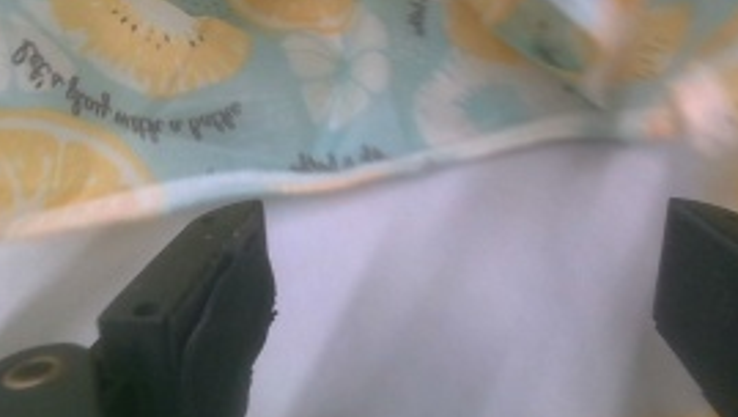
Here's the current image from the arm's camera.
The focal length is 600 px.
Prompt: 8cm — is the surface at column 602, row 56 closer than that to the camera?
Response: no

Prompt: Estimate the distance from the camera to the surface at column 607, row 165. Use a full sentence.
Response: The camera depth at the surface at column 607, row 165 is 15.1cm.

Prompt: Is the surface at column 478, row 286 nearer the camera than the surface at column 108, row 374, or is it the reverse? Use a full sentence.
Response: Out of the surface at column 478, row 286 and the surface at column 108, row 374, closest to the camera is the surface at column 108, row 374.

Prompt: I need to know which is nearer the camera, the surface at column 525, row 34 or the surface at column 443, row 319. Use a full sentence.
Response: Checking the surface at column 525, row 34 against the surface at column 443, row 319, the one with less depth is the surface at column 443, row 319.

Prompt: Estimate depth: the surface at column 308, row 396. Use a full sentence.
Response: The distance between the lens and the surface at column 308, row 396 is 12.8cm.

